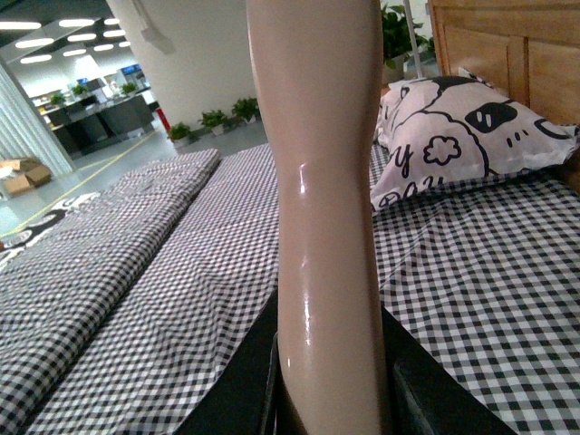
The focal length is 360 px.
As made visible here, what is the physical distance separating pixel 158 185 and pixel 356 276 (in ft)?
4.94

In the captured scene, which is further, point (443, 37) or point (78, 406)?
point (443, 37)

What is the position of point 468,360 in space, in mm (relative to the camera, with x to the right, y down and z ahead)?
(228, 177, 456)

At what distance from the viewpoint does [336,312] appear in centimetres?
7.4

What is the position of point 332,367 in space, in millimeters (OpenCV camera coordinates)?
(8, 29, 70)

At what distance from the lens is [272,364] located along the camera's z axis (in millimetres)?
75

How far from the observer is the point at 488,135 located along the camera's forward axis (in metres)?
0.69

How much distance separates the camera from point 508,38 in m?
0.81

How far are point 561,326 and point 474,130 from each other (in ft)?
1.31

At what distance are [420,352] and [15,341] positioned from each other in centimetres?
98.2

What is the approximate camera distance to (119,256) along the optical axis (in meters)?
0.99

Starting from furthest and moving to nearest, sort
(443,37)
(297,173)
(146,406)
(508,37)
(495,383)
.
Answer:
(443,37), (508,37), (146,406), (495,383), (297,173)

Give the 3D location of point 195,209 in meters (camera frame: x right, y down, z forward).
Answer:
(-0.339, -0.043, 1.291)

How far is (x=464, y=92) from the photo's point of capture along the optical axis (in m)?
0.77

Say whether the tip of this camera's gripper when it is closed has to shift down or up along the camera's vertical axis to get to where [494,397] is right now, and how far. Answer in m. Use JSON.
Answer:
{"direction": "down", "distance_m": 0.179}

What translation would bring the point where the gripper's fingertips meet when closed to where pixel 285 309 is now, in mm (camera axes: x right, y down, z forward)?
(-9, -3, -22)

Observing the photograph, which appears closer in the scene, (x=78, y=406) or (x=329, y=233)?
(x=329, y=233)

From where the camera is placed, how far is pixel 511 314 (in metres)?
0.49

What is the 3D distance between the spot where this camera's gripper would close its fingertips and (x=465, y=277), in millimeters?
546

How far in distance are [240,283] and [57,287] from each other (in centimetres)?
53.0

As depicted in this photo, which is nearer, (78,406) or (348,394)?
(348,394)

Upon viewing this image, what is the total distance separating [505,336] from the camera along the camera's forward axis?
46.5cm

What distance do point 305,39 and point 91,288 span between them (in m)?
0.95

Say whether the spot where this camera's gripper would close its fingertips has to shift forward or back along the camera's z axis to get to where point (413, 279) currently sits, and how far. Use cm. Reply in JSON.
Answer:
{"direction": "forward", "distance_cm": 51.0}

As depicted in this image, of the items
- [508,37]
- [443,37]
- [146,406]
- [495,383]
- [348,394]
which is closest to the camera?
[348,394]

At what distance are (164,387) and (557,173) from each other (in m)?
0.84

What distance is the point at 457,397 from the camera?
6.2 centimetres
